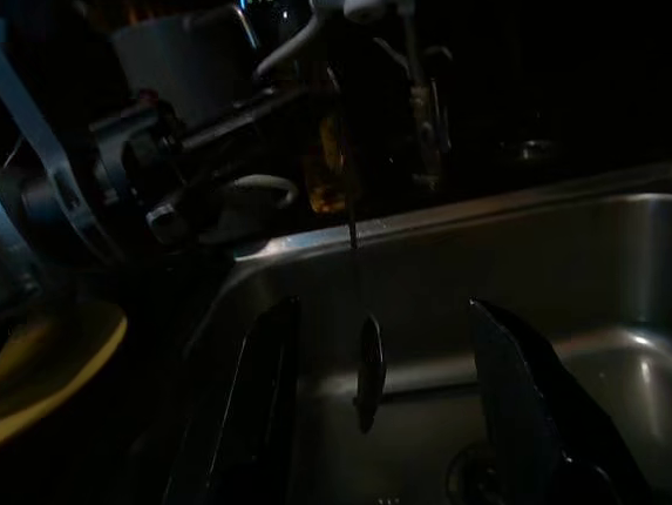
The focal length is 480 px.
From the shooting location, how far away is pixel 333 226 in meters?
0.54

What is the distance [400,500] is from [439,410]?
0.356 feet

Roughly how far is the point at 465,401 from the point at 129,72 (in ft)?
1.63

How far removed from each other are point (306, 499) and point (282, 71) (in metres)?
0.43

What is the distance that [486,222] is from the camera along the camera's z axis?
19.64 inches

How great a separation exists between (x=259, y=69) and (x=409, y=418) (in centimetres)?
40.9

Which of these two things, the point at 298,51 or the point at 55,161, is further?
the point at 298,51

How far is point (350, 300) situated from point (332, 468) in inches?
6.94

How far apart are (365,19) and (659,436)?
1.432 ft

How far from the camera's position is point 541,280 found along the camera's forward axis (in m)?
0.51

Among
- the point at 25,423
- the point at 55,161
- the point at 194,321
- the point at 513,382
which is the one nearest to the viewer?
the point at 513,382

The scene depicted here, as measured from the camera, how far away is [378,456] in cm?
48.8

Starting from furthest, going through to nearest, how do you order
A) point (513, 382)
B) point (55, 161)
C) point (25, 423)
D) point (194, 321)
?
point (194, 321)
point (25, 423)
point (55, 161)
point (513, 382)

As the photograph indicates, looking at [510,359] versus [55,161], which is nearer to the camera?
[510,359]

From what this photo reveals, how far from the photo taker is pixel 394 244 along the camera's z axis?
0.52 metres

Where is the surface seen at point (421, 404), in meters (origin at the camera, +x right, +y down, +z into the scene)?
(0.095, 0.168, 0.528)

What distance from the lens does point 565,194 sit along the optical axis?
0.49 metres

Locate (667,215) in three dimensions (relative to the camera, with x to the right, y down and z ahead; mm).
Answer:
(316, -35, 442)

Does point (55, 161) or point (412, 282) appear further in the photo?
point (412, 282)

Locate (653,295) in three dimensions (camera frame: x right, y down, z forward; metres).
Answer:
(0.319, 0.043, 0.468)

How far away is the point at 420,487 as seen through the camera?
1.471ft

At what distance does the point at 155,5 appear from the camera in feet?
1.67

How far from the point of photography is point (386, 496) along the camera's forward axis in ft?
1.48
